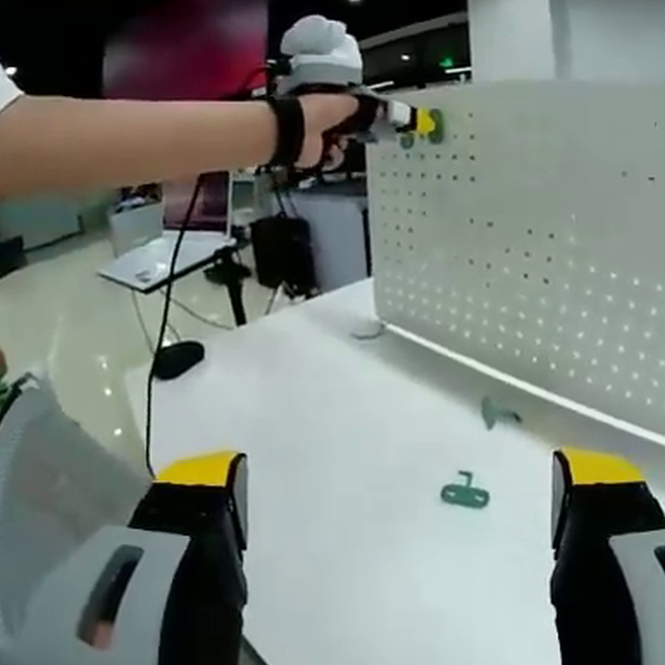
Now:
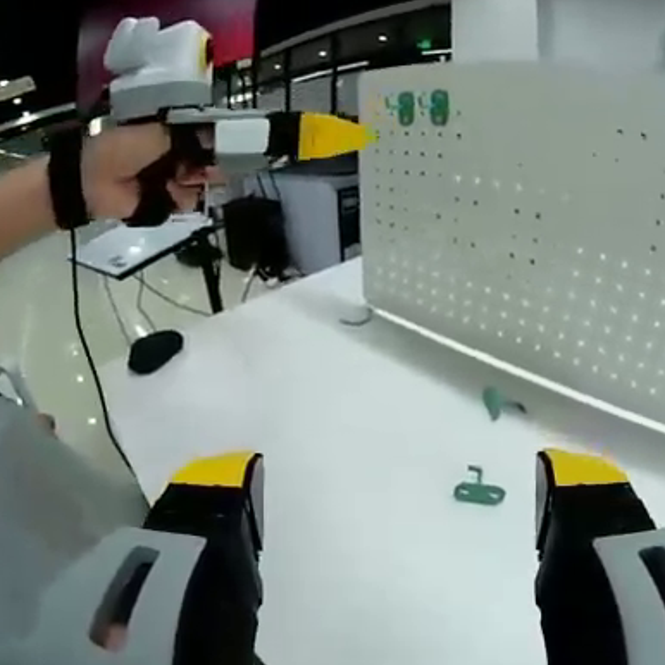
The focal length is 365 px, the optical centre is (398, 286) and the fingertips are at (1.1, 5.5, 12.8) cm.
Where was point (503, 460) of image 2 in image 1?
[495, 467]
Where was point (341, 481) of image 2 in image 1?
[339, 482]
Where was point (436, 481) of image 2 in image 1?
[429, 486]
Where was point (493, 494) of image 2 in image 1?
[478, 497]
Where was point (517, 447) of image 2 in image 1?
[510, 454]
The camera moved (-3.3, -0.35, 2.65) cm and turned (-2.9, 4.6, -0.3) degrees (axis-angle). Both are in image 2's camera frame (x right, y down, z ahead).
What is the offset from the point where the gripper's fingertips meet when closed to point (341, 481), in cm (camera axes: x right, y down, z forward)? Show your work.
Same point in image 1: (339, 482)
Lens distortion: noticeable, but triangulation still works here
Without the rotation = (339, 482) rotated by (2.9, -4.6, 0.3) degrees = (309, 461)
Shift in x = 309 - 341 = -32 px
Pixels from centre = 309 - 398 = -89 px
Depth = (focal length × move right - pixels from centre × move ahead) / shift = (365 × (-3.3) - (-89) × 2.65) / (-32) = (-1204.5 - (-235.85)) / (-32) = -968.65 / (-32) = 30.3 cm
Right of the camera ≈ -5.3 cm
Down from the camera ≈ 18.2 cm
From the fingertips = (right, down, depth) - fingertips = (-5.3, 18.2, 30.3) - (1.1, 5.5, 12.8) = (-6.4, 12.7, 17.5) cm
If I closed now, would that point be between the fingertips? no
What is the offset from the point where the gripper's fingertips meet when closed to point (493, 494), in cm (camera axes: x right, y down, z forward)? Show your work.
Same point in image 1: (478, 497)
Lens distortion: noticeable, but triangulation still works here
Without the rotation = (478, 497) rotated by (2.9, -4.6, 0.3) degrees = (445, 471)
Shift in x = 445 - 493 = -48 px
Pixels from centre = 445 - 398 = 47 px
Depth = (focal length × move right - pixels from centre × move ahead) / shift = (365 × (-3.3) - 47 × 2.65) / (-48) = (-1204.5 - 124.55) / (-48) = -1329.05 / (-48) = 27.7 cm
Right of the camera ≈ 8.4 cm
Down from the camera ≈ 18.4 cm
From the fingertips = (right, down, depth) - fingertips = (8.4, 18.4, 27.7) - (1.1, 5.5, 12.8) = (7.3, 12.9, 14.9) cm
If I closed now, would that point be between the fingertips? no
